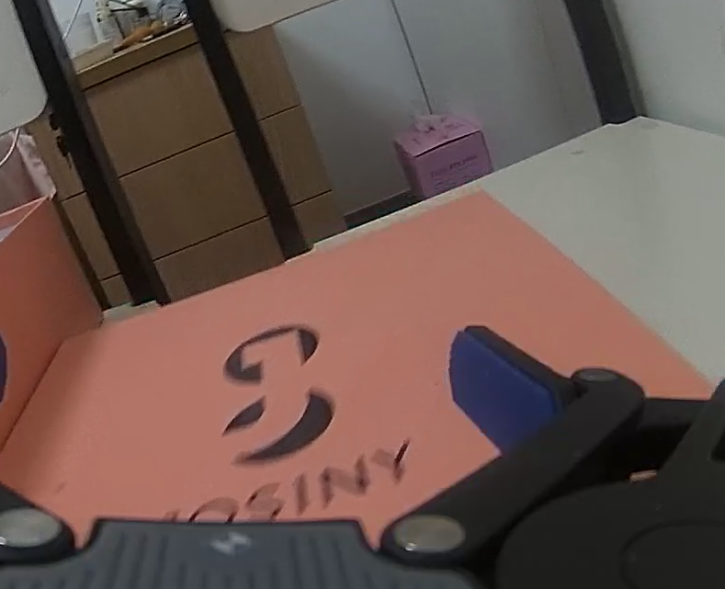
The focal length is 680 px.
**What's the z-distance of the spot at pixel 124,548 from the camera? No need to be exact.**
2 inches

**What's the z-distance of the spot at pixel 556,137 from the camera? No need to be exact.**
35 inches

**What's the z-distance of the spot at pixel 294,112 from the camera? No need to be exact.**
41 inches

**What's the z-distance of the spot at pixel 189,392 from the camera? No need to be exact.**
13 inches

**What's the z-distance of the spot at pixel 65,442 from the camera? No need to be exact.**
13 inches

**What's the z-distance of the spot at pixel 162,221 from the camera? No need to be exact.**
41 inches

